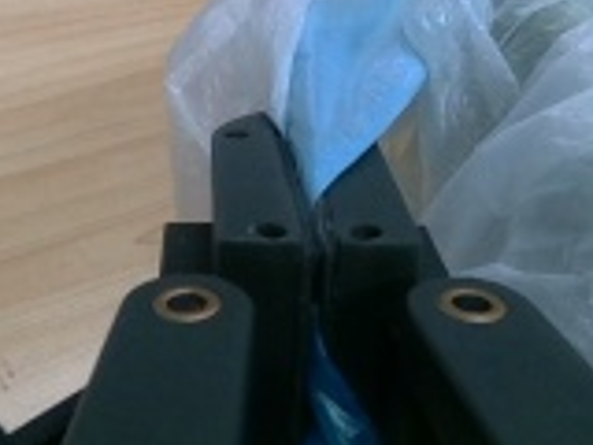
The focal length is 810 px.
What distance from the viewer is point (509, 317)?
2.96 inches

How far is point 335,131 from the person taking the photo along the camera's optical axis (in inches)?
4.37

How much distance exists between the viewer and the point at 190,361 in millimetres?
68

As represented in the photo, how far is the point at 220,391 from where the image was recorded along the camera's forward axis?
6.5cm

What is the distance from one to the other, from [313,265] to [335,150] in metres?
0.02

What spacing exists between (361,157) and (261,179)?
1.7cm

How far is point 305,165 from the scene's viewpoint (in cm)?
10.6

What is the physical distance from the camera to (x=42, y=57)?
0.35 meters

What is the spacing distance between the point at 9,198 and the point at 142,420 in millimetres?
254

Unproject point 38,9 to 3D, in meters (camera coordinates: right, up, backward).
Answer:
(-0.123, 0.101, -0.370)

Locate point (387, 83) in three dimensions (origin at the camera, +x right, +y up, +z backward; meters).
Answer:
(0.014, 0.021, -0.124)

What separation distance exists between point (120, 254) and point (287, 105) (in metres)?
0.19

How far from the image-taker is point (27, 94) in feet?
1.09

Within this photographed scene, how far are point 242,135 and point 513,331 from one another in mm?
53

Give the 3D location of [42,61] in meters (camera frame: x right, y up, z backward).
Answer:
(-0.114, 0.072, -0.350)

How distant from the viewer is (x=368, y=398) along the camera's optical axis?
0.09 metres

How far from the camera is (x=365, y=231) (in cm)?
9.0
